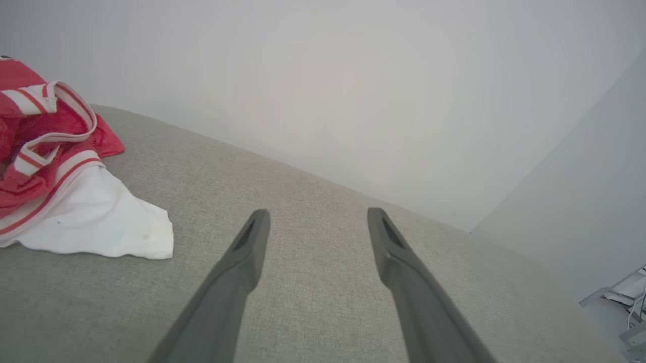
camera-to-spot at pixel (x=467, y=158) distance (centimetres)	63.2
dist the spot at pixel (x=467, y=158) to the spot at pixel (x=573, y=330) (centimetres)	39.6
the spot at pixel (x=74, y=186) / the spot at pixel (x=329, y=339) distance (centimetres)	25.5
